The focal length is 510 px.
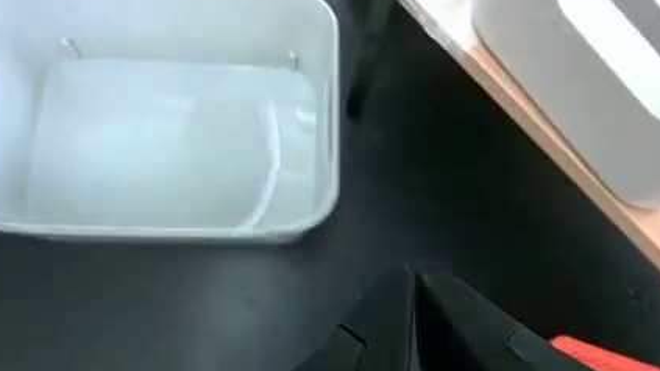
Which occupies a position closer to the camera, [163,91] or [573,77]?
[573,77]

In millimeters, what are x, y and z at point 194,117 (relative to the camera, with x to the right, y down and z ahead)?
(-91, -46, 358)

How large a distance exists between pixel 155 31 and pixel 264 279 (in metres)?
0.172

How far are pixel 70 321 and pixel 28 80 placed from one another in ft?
0.503

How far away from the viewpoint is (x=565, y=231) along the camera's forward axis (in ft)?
1.159

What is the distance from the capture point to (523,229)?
352mm

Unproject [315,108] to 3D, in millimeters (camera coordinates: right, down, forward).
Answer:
(-9, -54, 363)

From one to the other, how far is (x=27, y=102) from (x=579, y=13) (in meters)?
0.323

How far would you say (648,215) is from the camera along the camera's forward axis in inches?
8.13

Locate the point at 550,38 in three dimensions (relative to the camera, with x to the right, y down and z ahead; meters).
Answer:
(0.081, -0.054, 0.182)

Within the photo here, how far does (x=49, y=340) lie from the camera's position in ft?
1.035

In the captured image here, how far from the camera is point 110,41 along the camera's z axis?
1.133 ft

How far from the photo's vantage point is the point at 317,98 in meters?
0.360

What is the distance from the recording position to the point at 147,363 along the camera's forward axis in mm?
315

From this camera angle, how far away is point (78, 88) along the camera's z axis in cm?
35.8

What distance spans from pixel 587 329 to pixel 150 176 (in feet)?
1.025

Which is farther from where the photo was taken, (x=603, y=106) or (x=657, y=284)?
(x=657, y=284)

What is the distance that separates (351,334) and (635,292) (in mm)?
351

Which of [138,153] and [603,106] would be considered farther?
[138,153]

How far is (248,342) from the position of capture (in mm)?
322

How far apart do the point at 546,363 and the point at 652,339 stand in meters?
0.351
